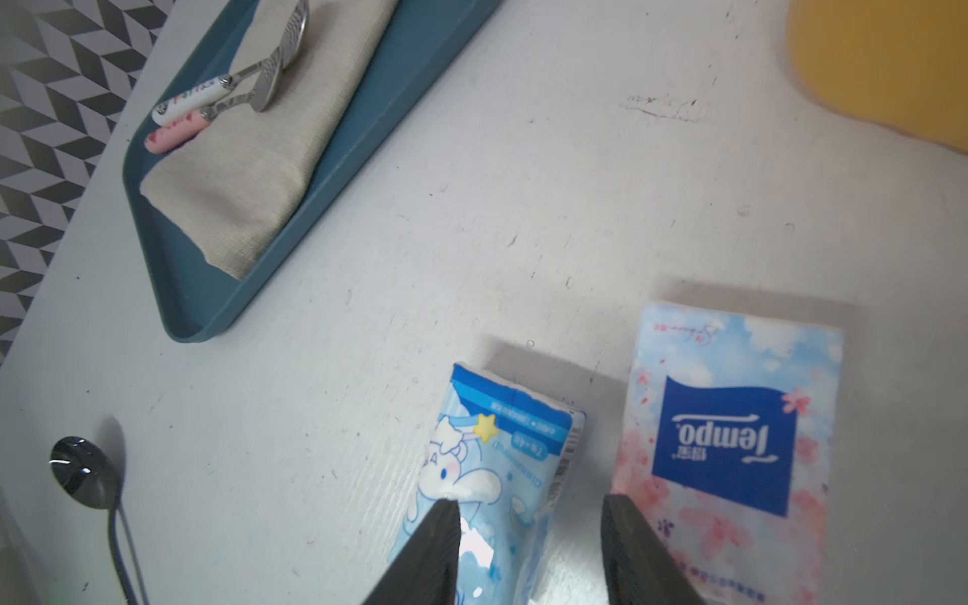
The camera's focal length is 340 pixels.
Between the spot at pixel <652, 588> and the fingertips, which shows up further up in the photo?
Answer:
In the photo, the fingertips appear further up.
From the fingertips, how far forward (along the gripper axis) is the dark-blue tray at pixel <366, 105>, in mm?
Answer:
Approx. 183 mm.
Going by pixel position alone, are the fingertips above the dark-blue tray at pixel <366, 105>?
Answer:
No.
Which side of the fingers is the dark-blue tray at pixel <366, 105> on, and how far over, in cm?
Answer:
Just about 9.0 cm to the left.
